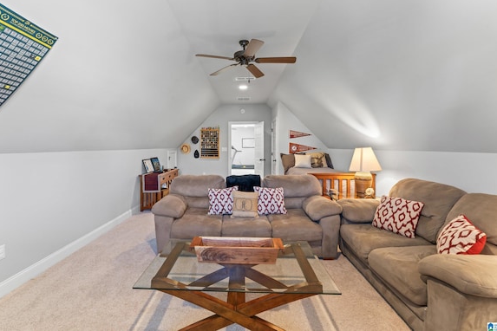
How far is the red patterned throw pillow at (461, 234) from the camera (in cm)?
181.4
